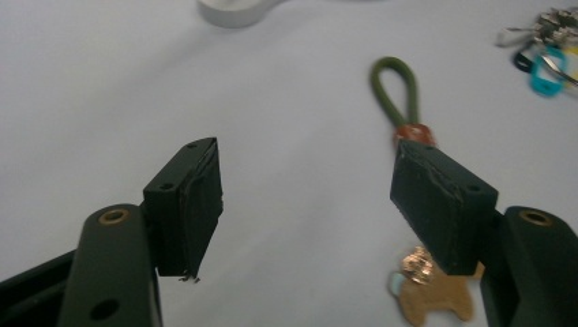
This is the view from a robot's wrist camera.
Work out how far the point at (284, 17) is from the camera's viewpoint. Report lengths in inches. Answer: approx. 9.6 in
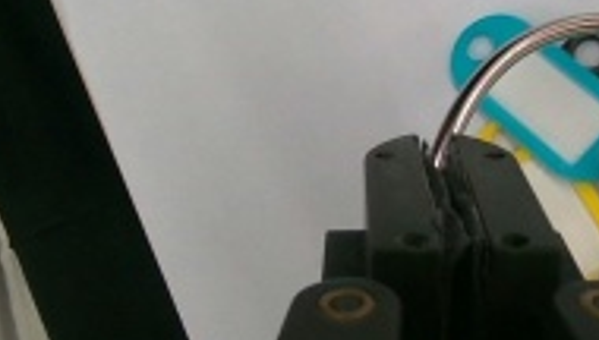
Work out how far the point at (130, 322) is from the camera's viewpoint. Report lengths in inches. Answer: approx. 11.2 in
